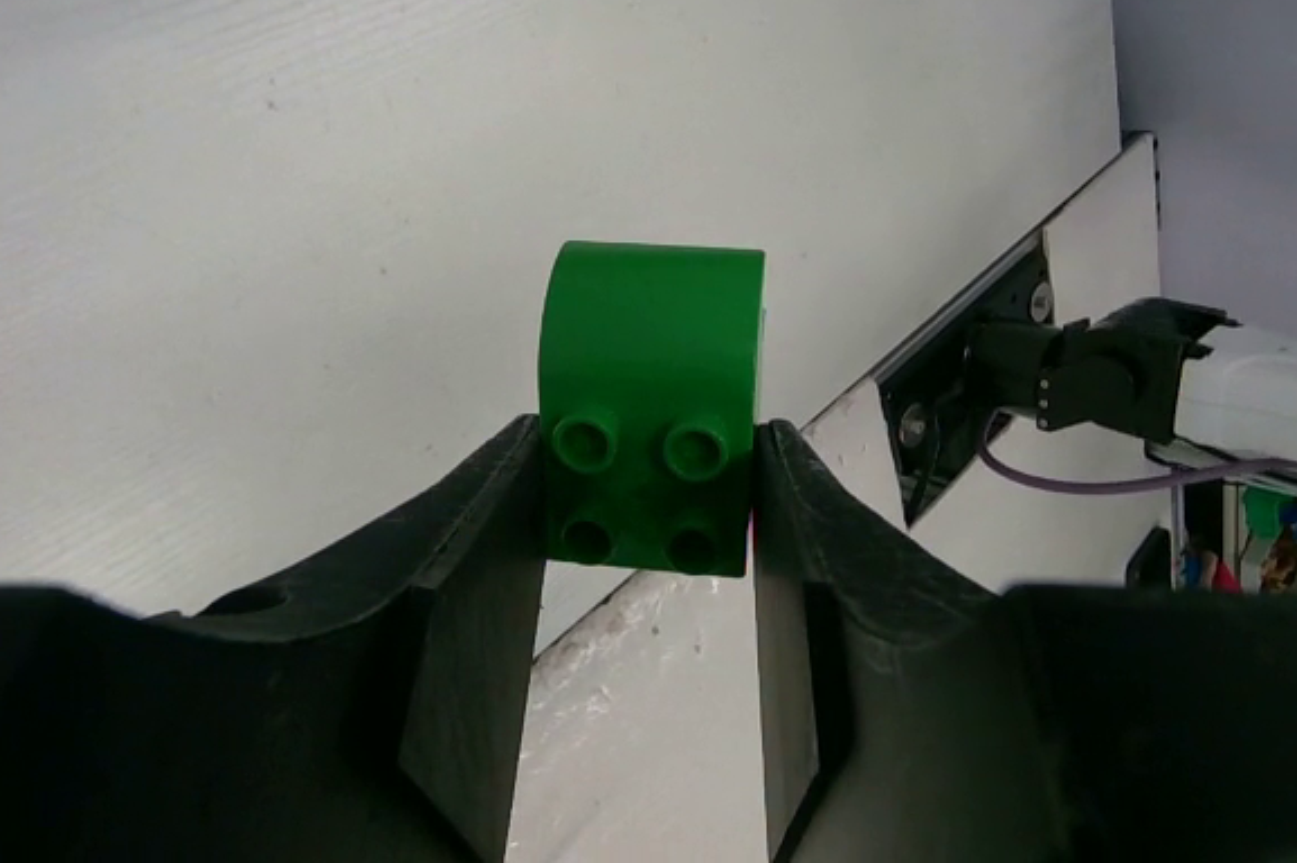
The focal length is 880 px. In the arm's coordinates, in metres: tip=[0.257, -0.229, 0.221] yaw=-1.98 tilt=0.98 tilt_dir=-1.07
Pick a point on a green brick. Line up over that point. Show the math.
Green brick: at (646, 385)
Spot straight below the gripper: (260, 311)
Offset right in the image ~ -0.014 m (as if seen from straight overhead; perspective puts the point's pixel right of the landing spot)
Offset up in the image ~ 0.014 m (as if seen from straight overhead; perspective puts the point's pixel below the landing spot)
Image right, in the arm's axes = (cos(yaw), sin(yaw)) = (cos(-1.98), sin(-1.98)) = (-0.398, -0.917)
Image up, in the arm's axes = (-sin(yaw), cos(yaw)) = (0.917, -0.398)
Move = offset right * image right + offset up * image up = -0.014 * (-0.398, -0.917) + 0.014 * (0.917, -0.398) = (0.018, 0.007) m
Goal = tip + move = (0.257, -0.229) + (0.018, 0.007) = (0.275, -0.222) m
Distance to move = sqrt(0.018**2 + 0.007**2) = 0.019 m
Lined up before moving (within 0.02 m)? 0.019 < 0.02, so yes
